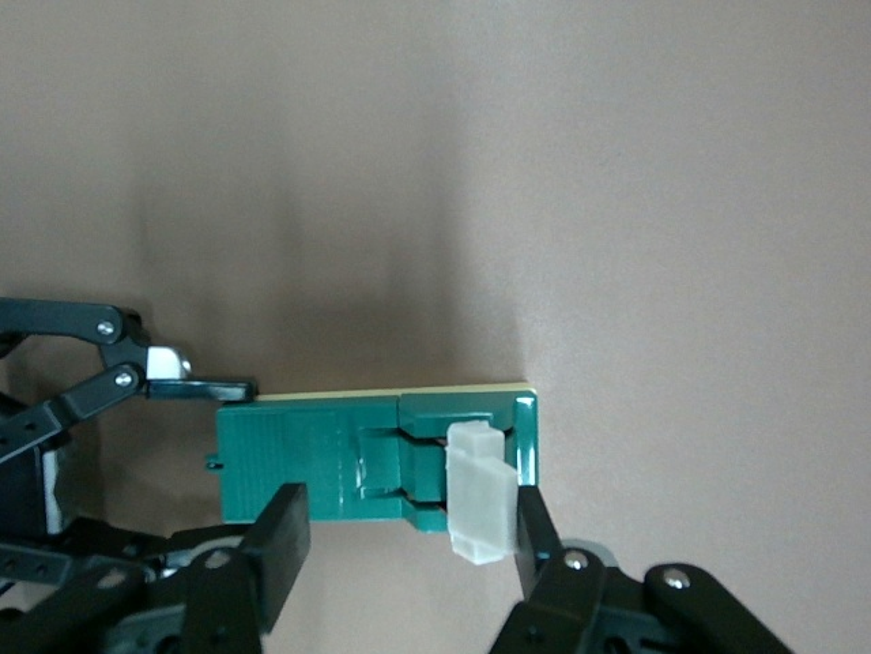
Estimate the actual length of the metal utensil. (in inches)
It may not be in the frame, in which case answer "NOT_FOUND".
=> NOT_FOUND
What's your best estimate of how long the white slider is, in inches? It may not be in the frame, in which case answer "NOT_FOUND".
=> From one end to the other, the white slider is roughly 1.7 inches.
